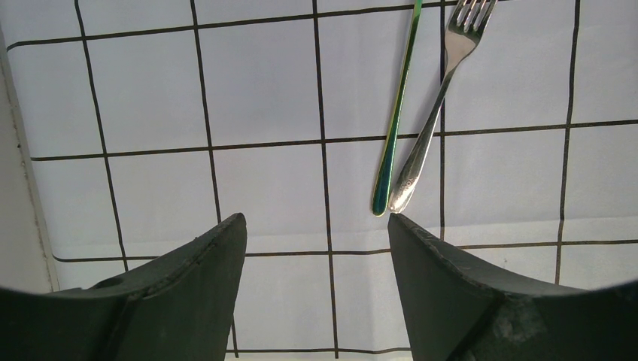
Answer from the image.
the surface at [247, 344] vs the surface at [227, 95] nearer ... The surface at [227, 95]
the surface at [534, 179] distance from the surface at [227, 95] ... 222 mm
the surface at [534, 179] depth value ... 222 mm
the surface at [113, 230] depth from viewpoint ... 254 mm
lens-to-surface at [209, 56] distance ... 224 mm
depth at the surface at [217, 109] ... 230 mm
